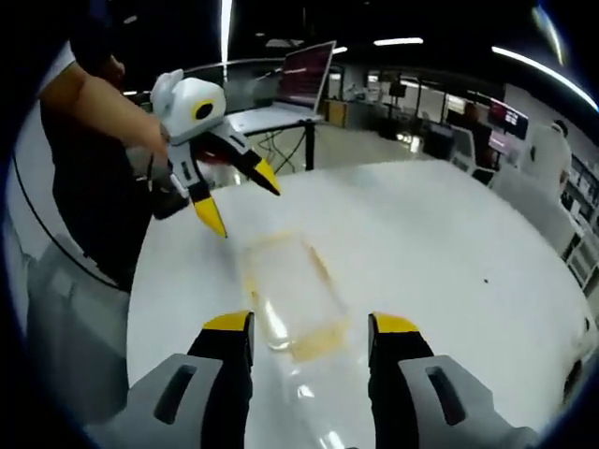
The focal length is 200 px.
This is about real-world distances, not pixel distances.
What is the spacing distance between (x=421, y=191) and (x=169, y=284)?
623 mm

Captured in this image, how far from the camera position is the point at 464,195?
0.500 m

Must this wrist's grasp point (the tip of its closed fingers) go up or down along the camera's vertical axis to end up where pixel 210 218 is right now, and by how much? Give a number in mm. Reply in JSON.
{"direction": "up", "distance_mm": 65}

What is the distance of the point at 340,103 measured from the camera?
4294mm

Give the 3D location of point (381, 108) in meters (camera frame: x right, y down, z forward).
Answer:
(1.848, -2.990, 4.100)

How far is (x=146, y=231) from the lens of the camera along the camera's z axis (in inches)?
13.60

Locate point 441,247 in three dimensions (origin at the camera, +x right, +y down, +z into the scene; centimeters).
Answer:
(25.8, 3.8, 32.0)

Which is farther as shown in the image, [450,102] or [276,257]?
[450,102]

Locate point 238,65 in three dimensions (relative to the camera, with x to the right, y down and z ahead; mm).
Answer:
(-1797, -4184, 3615)

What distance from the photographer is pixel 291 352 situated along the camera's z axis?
19.0 cm

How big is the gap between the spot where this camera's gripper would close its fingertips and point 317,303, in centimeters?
12.1

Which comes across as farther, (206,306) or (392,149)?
(392,149)

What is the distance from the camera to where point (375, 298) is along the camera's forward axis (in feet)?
0.802

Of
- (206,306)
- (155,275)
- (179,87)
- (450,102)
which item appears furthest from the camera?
(450,102)

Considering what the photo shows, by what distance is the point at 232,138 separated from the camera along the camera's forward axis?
0.740 ft

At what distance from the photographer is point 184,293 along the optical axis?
0.238 metres

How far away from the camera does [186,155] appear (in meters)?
0.187

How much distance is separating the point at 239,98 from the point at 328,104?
7.766ft

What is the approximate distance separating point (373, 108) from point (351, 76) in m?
1.224

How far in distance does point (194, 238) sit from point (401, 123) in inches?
204.53

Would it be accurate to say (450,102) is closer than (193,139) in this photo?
No

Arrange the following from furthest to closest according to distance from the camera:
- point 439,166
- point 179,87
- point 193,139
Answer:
1. point 439,166
2. point 193,139
3. point 179,87

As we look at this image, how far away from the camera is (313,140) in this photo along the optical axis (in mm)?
722

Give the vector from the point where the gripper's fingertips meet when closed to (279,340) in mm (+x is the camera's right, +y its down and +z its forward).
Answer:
(-44, 74, 73)

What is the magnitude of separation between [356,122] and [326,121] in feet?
2.672

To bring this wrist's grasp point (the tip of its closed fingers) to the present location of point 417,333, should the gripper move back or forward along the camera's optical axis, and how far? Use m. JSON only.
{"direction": "back", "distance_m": 0.053}

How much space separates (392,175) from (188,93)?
57.0 centimetres
